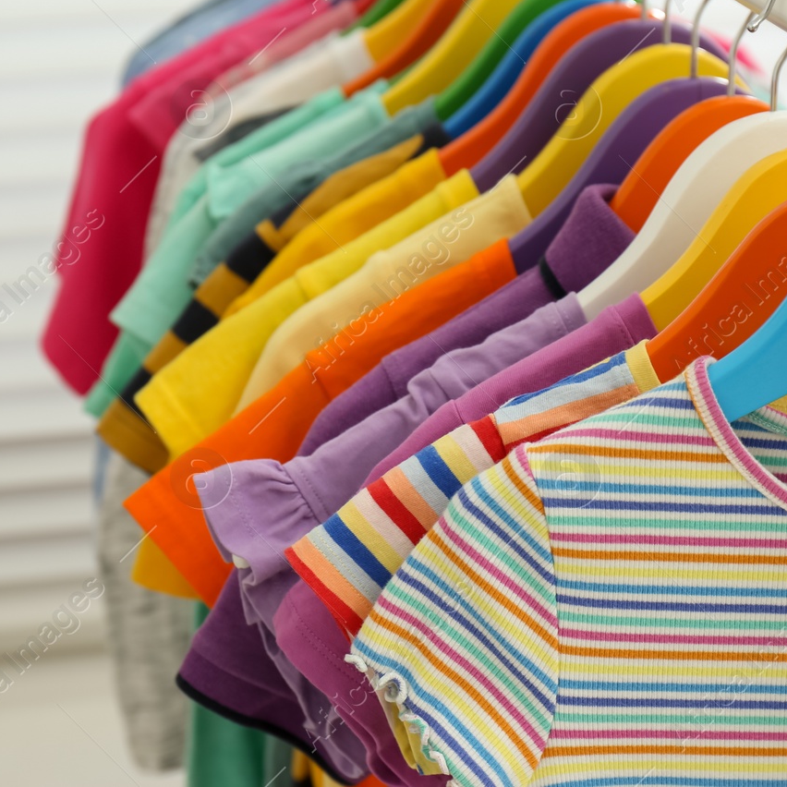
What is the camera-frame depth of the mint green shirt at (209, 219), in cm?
106.8
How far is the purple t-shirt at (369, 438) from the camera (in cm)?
70.6
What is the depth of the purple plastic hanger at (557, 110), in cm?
86.1
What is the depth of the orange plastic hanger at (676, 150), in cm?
75.0
